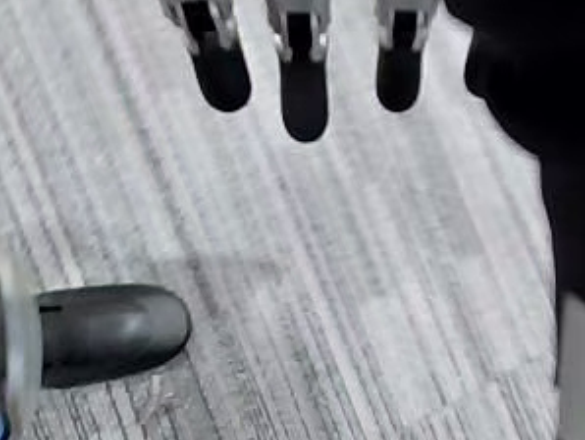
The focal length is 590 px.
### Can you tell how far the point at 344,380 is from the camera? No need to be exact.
0.47m

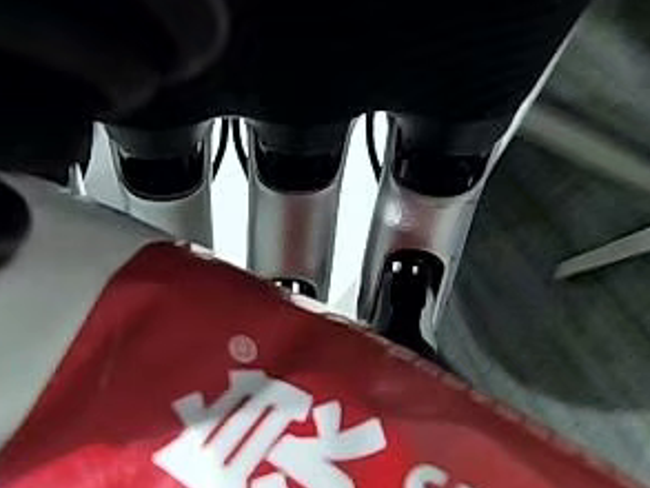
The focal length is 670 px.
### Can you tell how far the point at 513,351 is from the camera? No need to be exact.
0.93m

